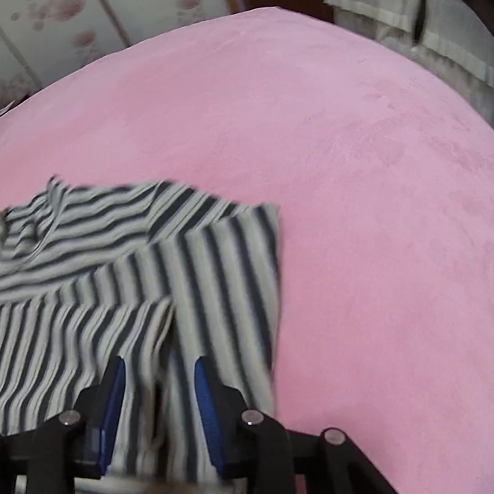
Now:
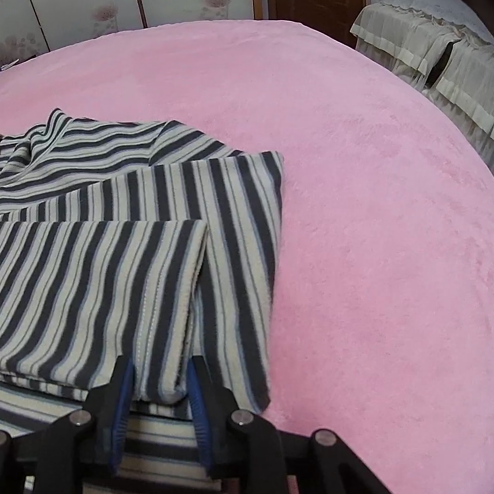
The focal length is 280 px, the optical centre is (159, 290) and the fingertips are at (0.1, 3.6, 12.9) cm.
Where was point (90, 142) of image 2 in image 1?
[90, 216]
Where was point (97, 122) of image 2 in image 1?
[92, 189]
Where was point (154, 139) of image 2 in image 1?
[149, 207]
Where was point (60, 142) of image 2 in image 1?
[62, 218]
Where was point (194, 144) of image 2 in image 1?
[187, 206]
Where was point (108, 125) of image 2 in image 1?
[103, 194]
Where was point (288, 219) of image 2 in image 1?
[289, 283]
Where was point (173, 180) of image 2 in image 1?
[170, 259]
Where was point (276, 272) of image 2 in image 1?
[275, 353]
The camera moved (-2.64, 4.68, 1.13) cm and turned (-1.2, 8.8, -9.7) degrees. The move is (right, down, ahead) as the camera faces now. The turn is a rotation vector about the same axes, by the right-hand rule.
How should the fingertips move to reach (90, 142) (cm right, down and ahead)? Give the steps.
Same point in image 1: (90, 216)
Lens distortion: too large to triangulate
Estimated depth: about 22.4 cm
Right of the camera: about -6.2 cm
Down from the camera: about -13.5 cm
Offset = (right, down, depth) - fingertips = (-6.2, -13.5, 22.4) - (0.1, 3.6, 12.9) = (-6.3, -17.1, 9.5) cm
If I closed now, would that point be between the fingertips? no
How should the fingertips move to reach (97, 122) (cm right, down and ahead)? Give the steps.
Same point in image 1: (92, 189)
Lens distortion: too large to triangulate
Estimated depth: about 23.3 cm
Right of the camera: about -6.0 cm
Down from the camera: about -16.4 cm
Offset = (right, down, depth) - fingertips = (-6.0, -16.4, 23.3) - (0.1, 3.6, 12.9) = (-6.1, -20.0, 10.4) cm
If I closed now, would that point be between the fingertips? no
